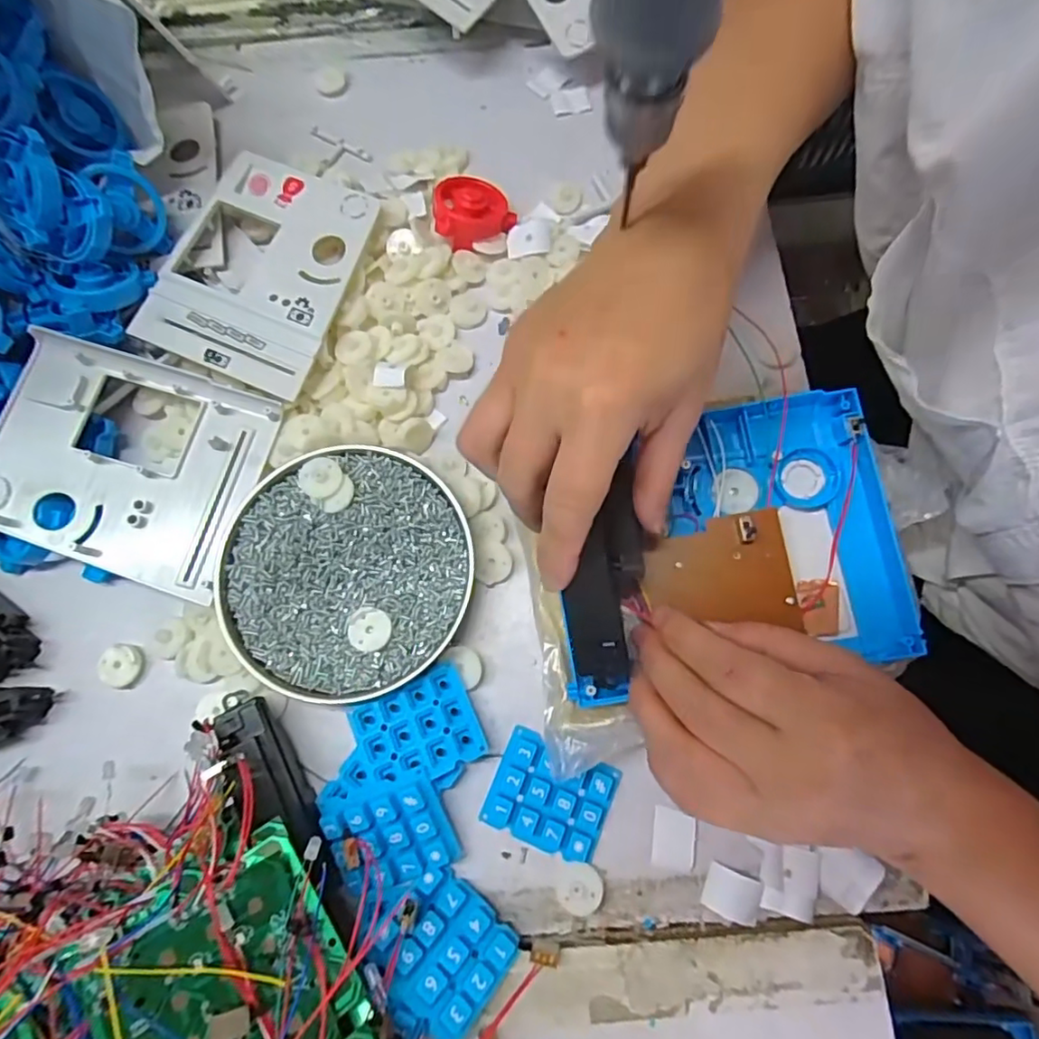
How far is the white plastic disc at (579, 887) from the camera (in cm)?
29.0
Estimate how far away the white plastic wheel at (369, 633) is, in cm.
31.5
